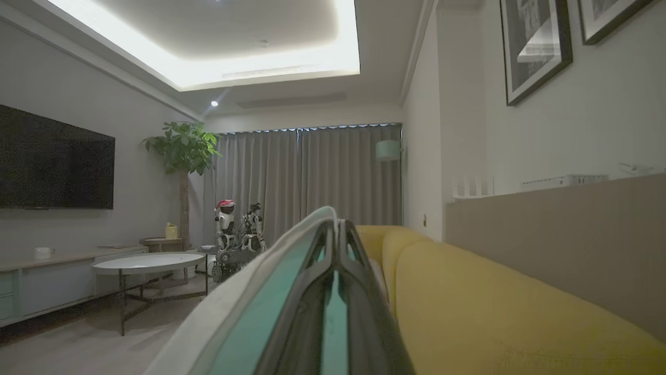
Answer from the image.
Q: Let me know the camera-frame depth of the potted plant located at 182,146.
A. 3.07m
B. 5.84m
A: A
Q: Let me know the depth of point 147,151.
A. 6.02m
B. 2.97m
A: B
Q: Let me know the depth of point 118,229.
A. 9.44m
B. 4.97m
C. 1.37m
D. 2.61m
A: D
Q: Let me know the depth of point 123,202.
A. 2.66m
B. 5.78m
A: A
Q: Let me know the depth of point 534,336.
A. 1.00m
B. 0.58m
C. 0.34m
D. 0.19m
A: C
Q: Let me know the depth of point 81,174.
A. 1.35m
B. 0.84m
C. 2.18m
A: C
